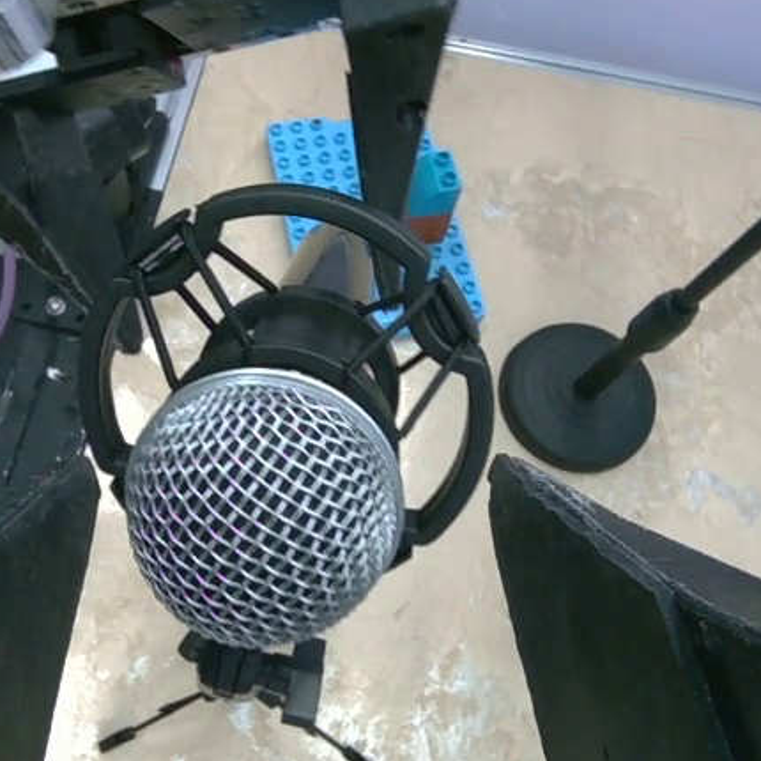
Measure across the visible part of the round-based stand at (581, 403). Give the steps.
True span ≈ 10.8 cm
Edge pixels: (522, 340), (631, 456)
Span in pixels = √((631 - 522)² + (456 - 340)²) = 159 px
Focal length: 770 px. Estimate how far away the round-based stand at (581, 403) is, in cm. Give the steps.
Distance from the camera = focal length · true span / span in pixels = 770 · 10.8 / 159 = 52.3 cm
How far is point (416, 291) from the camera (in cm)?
16.5
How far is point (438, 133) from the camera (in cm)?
63.2
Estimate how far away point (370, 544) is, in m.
0.131
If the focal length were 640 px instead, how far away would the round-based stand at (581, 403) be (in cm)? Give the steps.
Distance from the camera = focal length · true span / span in pixels = 640 · 10.8 / 159 = 43.5 cm
